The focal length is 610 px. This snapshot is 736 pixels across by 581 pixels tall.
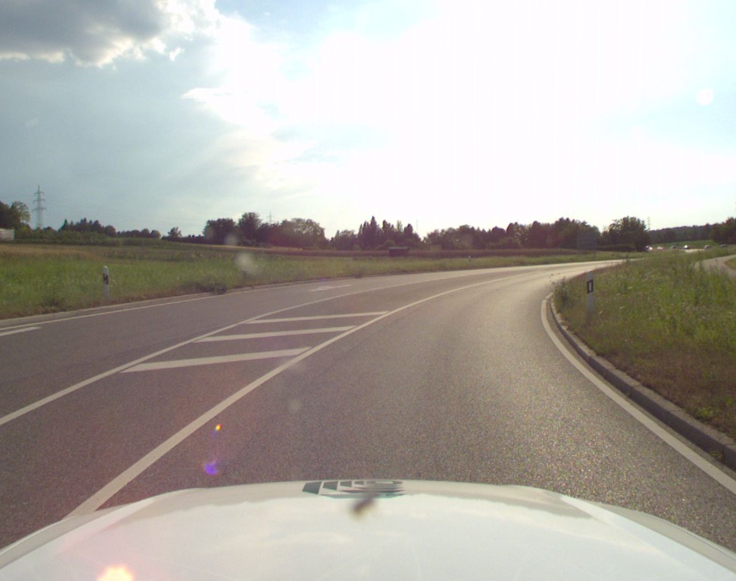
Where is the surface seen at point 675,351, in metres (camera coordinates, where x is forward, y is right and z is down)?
(8.00, 3.88, 0.74)

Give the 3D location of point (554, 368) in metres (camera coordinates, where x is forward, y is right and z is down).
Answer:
(8.38, 2.46, 1.02)

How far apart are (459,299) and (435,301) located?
1.10 metres

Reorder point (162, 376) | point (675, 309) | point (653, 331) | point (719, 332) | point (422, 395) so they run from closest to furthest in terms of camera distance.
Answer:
point (422, 395) → point (162, 376) → point (719, 332) → point (653, 331) → point (675, 309)

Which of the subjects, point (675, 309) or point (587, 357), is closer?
point (587, 357)

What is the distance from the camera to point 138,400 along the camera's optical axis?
20.4 ft

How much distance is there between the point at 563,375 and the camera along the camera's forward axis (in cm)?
782

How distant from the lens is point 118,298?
16.5m

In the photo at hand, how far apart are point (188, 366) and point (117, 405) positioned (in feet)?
6.82

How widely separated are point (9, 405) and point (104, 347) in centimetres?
387

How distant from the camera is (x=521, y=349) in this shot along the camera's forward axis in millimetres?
9889

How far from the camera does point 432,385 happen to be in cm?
717

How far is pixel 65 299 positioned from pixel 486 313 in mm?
10283

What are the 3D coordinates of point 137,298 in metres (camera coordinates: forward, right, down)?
(17.15, -6.61, 0.20)

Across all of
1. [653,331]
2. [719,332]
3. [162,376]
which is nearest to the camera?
[162,376]

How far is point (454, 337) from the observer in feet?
37.0

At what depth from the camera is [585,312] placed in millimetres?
12280

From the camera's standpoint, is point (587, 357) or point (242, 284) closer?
point (587, 357)

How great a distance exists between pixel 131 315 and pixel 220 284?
23.4 ft

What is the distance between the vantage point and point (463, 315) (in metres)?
14.9

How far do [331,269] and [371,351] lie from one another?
2918 cm

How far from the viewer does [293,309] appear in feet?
54.6

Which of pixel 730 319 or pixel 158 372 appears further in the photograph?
pixel 730 319
